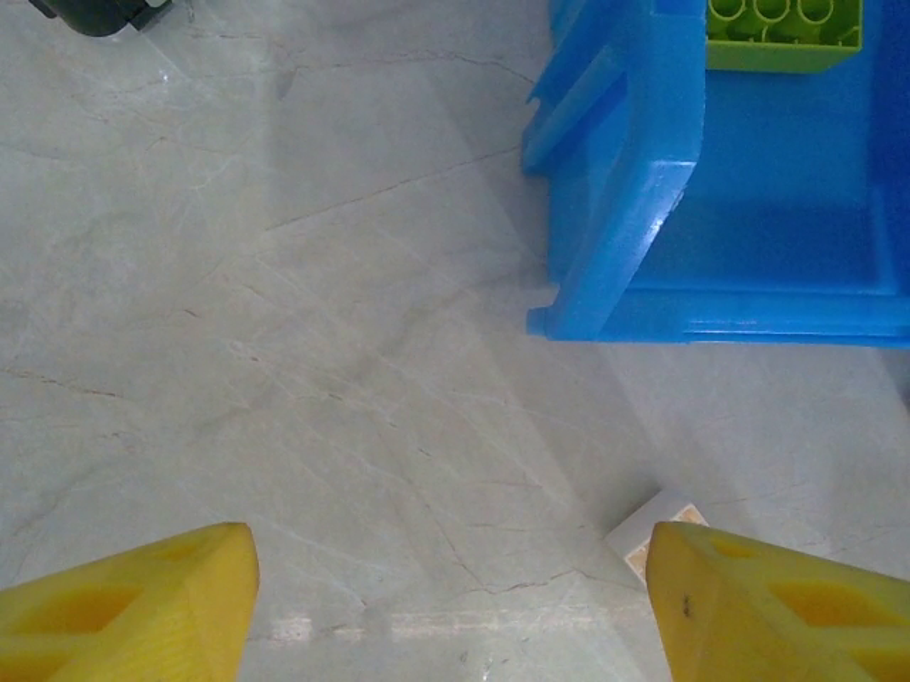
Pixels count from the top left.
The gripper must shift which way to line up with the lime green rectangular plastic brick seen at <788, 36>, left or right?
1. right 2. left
1
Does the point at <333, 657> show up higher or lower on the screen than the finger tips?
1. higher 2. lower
2
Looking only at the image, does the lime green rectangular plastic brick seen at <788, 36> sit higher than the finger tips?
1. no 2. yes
2
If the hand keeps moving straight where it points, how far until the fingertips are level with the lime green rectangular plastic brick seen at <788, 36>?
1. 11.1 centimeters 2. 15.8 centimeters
2
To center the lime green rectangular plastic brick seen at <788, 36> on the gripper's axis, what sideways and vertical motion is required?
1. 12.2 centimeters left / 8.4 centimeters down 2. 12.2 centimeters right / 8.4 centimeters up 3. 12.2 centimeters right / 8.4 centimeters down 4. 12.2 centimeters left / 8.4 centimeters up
2
